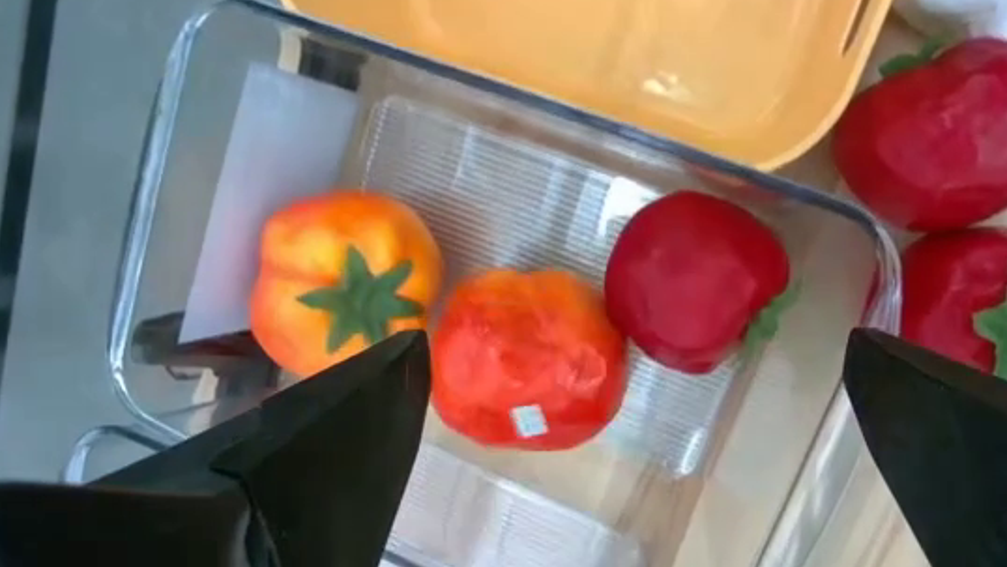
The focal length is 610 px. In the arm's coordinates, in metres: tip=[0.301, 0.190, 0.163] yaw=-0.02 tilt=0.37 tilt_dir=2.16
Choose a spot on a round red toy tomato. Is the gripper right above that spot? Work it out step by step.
Round red toy tomato: pixel (699, 259)
Going straight down, the gripper lands at: (676, 299)
Offset right in the image ≈ 0.007 m
Offset up in the image ≈ 0.014 m
Image right, in the arm's axes = (cos(yaw), sin(yaw)) = (cos(-0.02), sin(-0.02)) = (1.000, -0.020)
Image up, in the arm's axes = (-sin(yaw), cos(yaw)) = (0.020, 1.000)
Move = offset right · image right + offset up · image up = 0.007 · (1.000, -0.020) + 0.014 · (0.020, 1.000) = (0.007, 0.014) m
Goal = tip + move = (0.301, 0.190) + (0.007, 0.014) = (0.308, 0.204) m
Length of the move = √(0.007² + 0.014²) = 0.016 m
Lined up (within 0.02 m)? 0.016 < 0.02, so yes
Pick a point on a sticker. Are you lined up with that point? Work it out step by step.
Sticker: pixel (528, 418)
Going straight down, the gripper lands at: (676, 299)
Offset right in the image ≈ -0.054 m
Offset up in the image ≈ -0.045 m
Image right, in the arm's axes = (cos(yaw), sin(yaw)) = (cos(-0.02), sin(-0.02)) = (1.000, -0.020)
Image up, in the arm's axes = (-sin(yaw), cos(yaw)) = (0.020, 1.000)
Move = offset right · image right + offset up · image up = -0.054 · (1.000, -0.020) + (-0.045) · (0.020, 1.000) = (-0.055, -0.044) m
Goal = tip + move = (0.301, 0.190) + (-0.055, -0.044) = (0.246, 0.146) m
Length of the move = √((-0.055)² + (-0.044)²) = 0.070 m
Lined up (within 0.02 m)? 0.070 ≥ 0.02, so no
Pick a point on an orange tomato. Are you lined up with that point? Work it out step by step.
Orange tomato: pixel (349, 277)
Going straight down, the gripper lands at: (676, 299)
Offset right in the image ≈ -0.123 m
Offset up in the image ≈ 0.006 m
Image right, in the arm's axes = (cos(yaw), sin(yaw)) = (cos(-0.02), sin(-0.02)) = (1.000, -0.020)
Image up, in the arm's axes = (-sin(yaw), cos(yaw)) = (0.020, 1.000)
Move = offset right · image right + offset up · image up = -0.123 · (1.000, -0.020) + 0.006 · (0.020, 1.000) = (-0.123, 0.008) m
Goal = tip + move = (0.301, 0.190) + (-0.123, 0.008) = (0.178, 0.198) m
Length of the move = √((-0.123)² + 0.008²) = 0.123 m
Lined up (within 0.02 m)? 0.123 ≥ 0.02, so no
